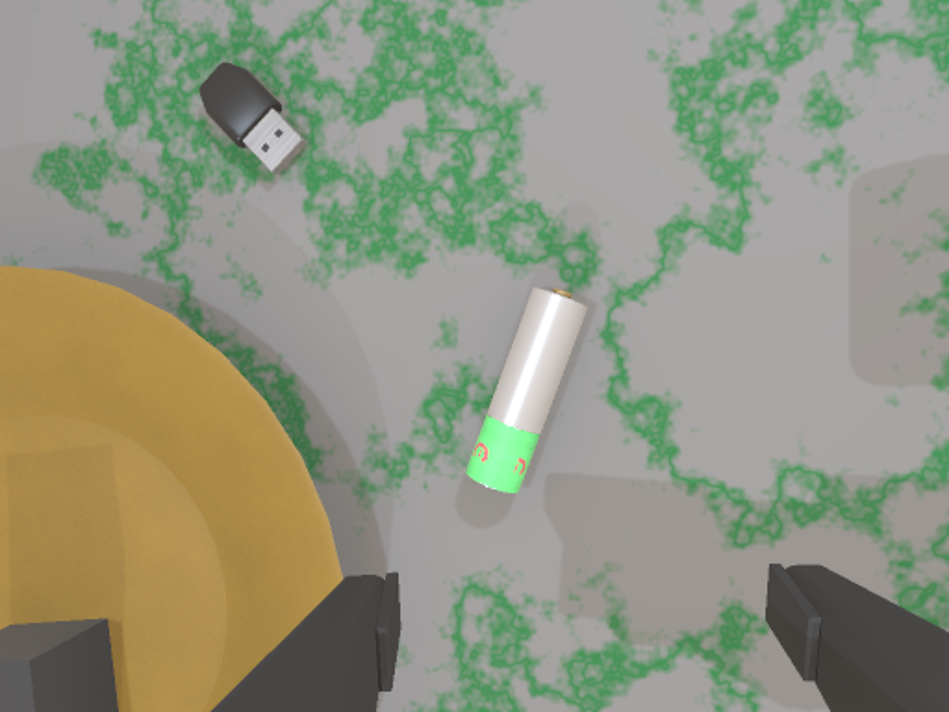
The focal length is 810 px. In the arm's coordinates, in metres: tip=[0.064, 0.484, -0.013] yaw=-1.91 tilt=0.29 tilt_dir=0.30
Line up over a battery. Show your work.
Battery: pixel (525, 390)
Spot straight below the gripper: (596, 495)
Error right in the picture ≈ -0.016 m
Error up in the picture ≈ 0.028 m
Picture right, in the arm's axes = (cos(yaw), sin(yaw)) = (cos(-1.91), sin(-1.91)) = (-0.333, -0.943)
Picture up, in the arm's axes = (-sin(yaw), cos(yaw)) = (0.943, -0.333)
Move = error right × picture right + error up × picture up = -0.016 × (-0.333, -0.943) + 0.028 × (0.943, -0.333) = (0.032, 0.006) m
Goal = tip + move = (0.064, 0.484) + (0.032, 0.006) = (0.096, 0.490) m
Distance to move = √(0.032² + 0.006²) = 0.033 m
Already lined up (within 0.02 m)? 0.033 ≥ 0.02, so no
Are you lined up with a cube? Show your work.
Cube: pixel (58, 668)
Spot straight below the gripper: (596, 495)
Error right in the picture ≈ -0.136 m
Error up in the picture ≈ -0.041 m
Picture right, in the arm's axes = (cos(yaw), sin(yaw)) = (cos(-1.91), sin(-1.91)) = (-0.333, -0.943)
Picture up, in the arm's axes = (-sin(yaw), cos(yaw)) = (0.943, -0.333)
Move = error right × picture right + error up × picture up = -0.136 × (-0.333, -0.943) + (-0.041) × (0.943, -0.333) = (0.007, 0.142) m
Goal = tip + move = (0.064, 0.484) + (0.007, 0.142) = (0.071, 0.626) m
Distance to move = √(0.007² + 0.142²) = 0.142 m
Lined up (within 0.02 m)? 0.142 ≥ 0.02, so no
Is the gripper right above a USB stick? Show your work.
USB stick: pixel (251, 115)
Spot straight below the gripper: (596, 495)
Error right in the picture ≈ -0.087 m
Error up in the picture ≈ 0.101 m
Picture right, in the arm's axes = (cos(yaw), sin(yaw)) = (cos(-1.91), sin(-1.91)) = (-0.333, -0.943)
Picture up, in the arm's axes = (-sin(yaw), cos(yaw)) = (0.943, -0.333)
Move = error right × picture right + error up × picture up = -0.087 × (-0.333, -0.943) + 0.101 × (0.943, -0.333) = (0.124, 0.048) m
Goal = tip + move = (0.064, 0.484) + (0.124, 0.048) = (0.188, 0.532) m
Distance to move = √(0.124² + 0.048²) = 0.133 m
Lined up (within 0.02 m)? 0.133 ≥ 0.02, so no
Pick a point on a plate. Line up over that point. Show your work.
Plate: pixel (147, 492)
Spot straight below the gripper: (596, 495)
Error right in the picture ≈ -0.123 m
Error up in the picture ≈ 0.001 m
Picture right, in the arm's axes = (cos(yaw), sin(yaw)) = (cos(-1.91), sin(-1.91)) = (-0.333, -0.943)
Picture up, in the arm's axes = (-sin(yaw), cos(yaw)) = (0.943, -0.333)
Move = error right × picture right + error up × picture up = -0.123 × (-0.333, -0.943) + 0.001 × (0.943, -0.333) = (0.042, 0.116) m
Goal = tip + move = (0.064, 0.484) + (0.042, 0.116) = (0.106, 0.600) m
Distance to move = √(0.042² + 0.116²) = 0.123 m
Already lined up (within 0.02 m)? 0.123 ≥ 0.02, so no
